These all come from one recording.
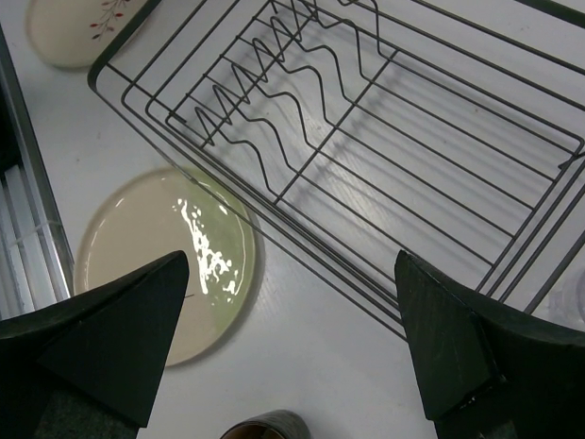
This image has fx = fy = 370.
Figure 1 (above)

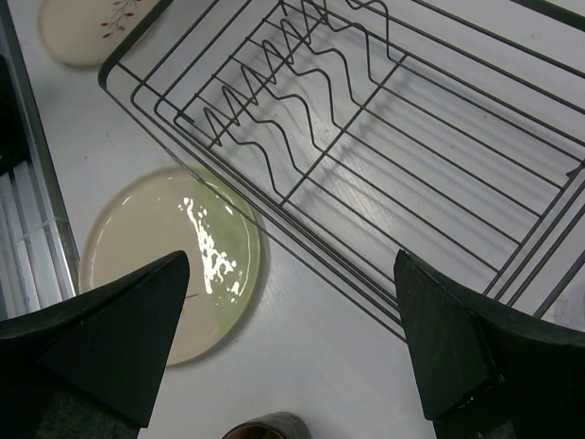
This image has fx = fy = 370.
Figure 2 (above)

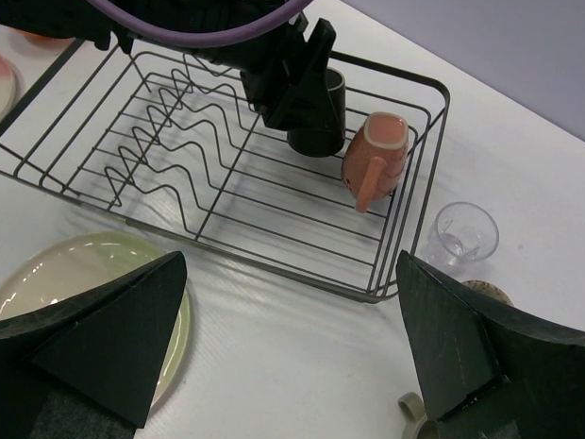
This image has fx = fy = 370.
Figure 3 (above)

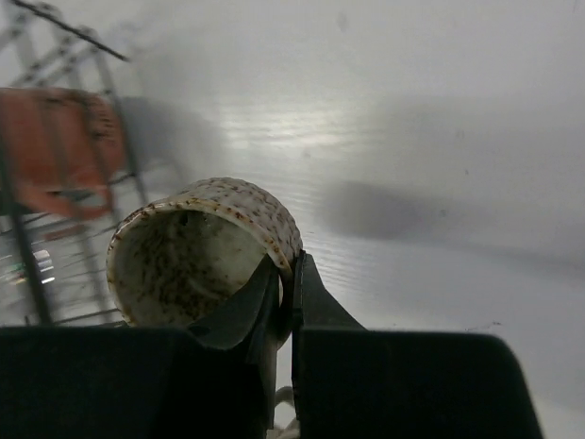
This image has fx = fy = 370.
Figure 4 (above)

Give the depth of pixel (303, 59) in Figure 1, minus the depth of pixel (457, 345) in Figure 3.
13.0 in
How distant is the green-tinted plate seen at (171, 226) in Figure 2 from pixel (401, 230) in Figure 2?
About 9.6 in
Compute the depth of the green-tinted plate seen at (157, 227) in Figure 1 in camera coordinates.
About 16.2 in
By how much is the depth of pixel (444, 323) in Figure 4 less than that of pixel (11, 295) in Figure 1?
9.2 in
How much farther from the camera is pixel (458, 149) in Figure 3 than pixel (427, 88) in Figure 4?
11.5 in
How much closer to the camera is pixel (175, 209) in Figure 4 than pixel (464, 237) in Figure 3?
12.1 in
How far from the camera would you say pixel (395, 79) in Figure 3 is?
About 21.2 in
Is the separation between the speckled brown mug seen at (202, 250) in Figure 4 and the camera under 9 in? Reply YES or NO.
YES
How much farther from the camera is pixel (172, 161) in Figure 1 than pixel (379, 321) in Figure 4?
7.8 in
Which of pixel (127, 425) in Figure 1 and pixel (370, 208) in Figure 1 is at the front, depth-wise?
Pixel (127, 425) in Figure 1
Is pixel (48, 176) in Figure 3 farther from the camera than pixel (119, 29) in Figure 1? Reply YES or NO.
NO
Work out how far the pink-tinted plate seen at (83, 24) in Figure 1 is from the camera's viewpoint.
About 20.6 in
